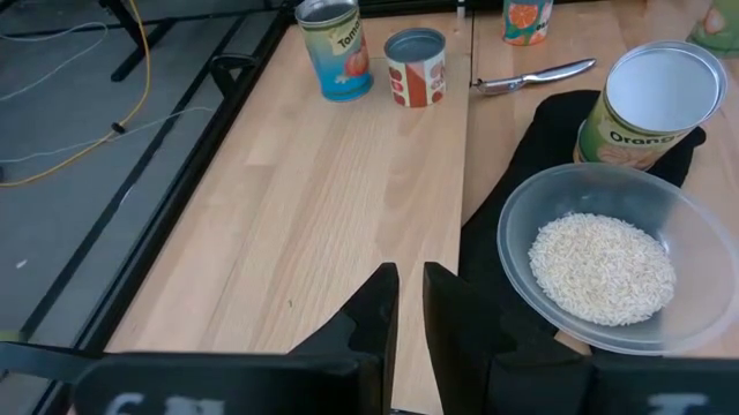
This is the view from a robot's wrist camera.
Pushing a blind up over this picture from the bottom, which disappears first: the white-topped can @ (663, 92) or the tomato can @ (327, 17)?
the white-topped can
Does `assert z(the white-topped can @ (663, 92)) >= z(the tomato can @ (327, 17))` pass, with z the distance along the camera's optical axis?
no
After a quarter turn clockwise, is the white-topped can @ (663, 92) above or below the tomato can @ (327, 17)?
below
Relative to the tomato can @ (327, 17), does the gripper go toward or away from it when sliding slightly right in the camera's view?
away from
